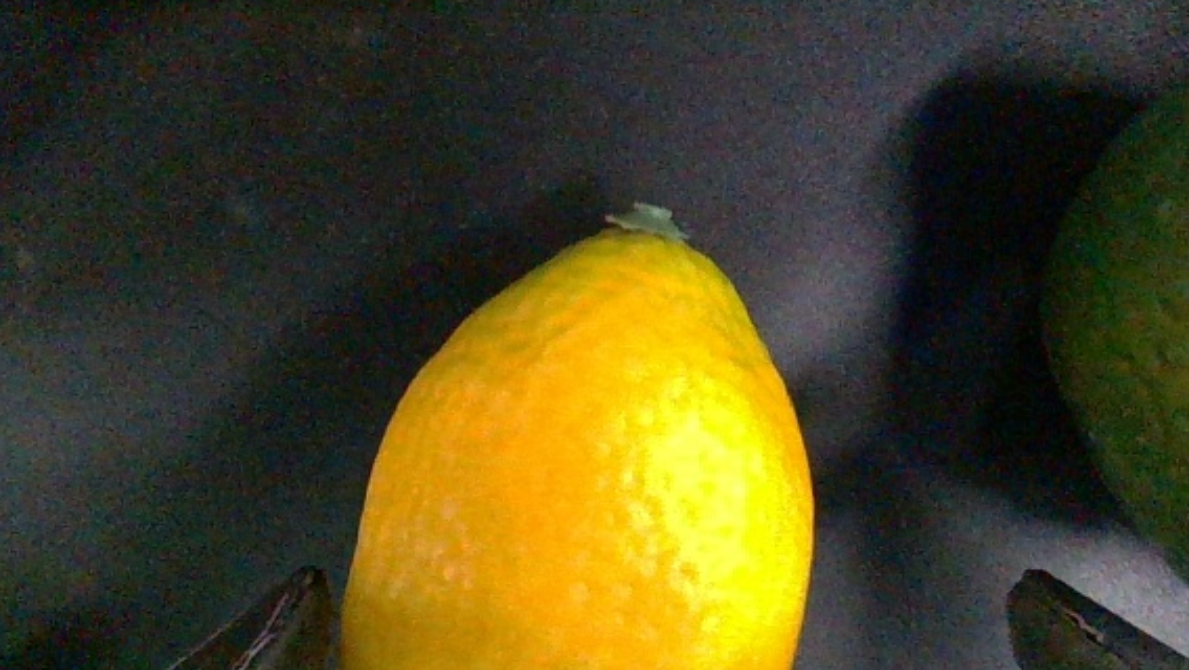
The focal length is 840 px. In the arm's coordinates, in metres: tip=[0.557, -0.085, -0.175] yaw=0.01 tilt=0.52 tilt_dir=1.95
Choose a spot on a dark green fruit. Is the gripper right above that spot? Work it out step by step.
Dark green fruit: pixel (1169, 363)
Where the gripper would land: (660, 601)
Gap right in the image: about 0.051 m
Gap up in the image: about 0.029 m
Image right, in the arm's axes = (cos(yaw), sin(yaw)) = (cos(0.01), sin(0.01)) = (1.000, 0.010)
Image up, in the arm's axes = (-sin(yaw), cos(yaw)) = (-0.010, 1.000)
Move = gap right * image right + gap up * image up = 0.051 * (1.000, 0.010) + 0.029 * (-0.010, 1.000) = (0.051, 0.030) m
Target = tip + move = (0.557, -0.085) + (0.051, 0.030) = (0.608, -0.055) m
Distance to move = sqrt(0.051^2 + 0.030^2) = 0.059 m
Lined up (within 0.02 m)? 0.059 >= 0.02, so no
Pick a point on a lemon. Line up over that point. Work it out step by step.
Lemon: pixel (578, 570)
Where the gripper would land: (660, 601)
Gap right in the image: about -0.006 m
Gap up in the image: about 0.008 m
Image right, in the arm's axes = (cos(yaw), sin(yaw)) = (cos(0.01), sin(0.01)) = (1.000, 0.010)
Image up, in the arm's axes = (-sin(yaw), cos(yaw)) = (-0.010, 1.000)
Move = gap right * image right + gap up * image up = -0.006 * (1.000, 0.010) + 0.008 * (-0.010, 1.000) = (-0.006, 0.008) m
Target = tip + move = (0.557, -0.085) + (-0.006, 0.008) = (0.551, -0.077) m
Distance to move = sqrt((-0.006)^2 + 0.008^2) = 0.010 m
Lined up already (within 0.02 m)? 0.010 < 0.02, so yes
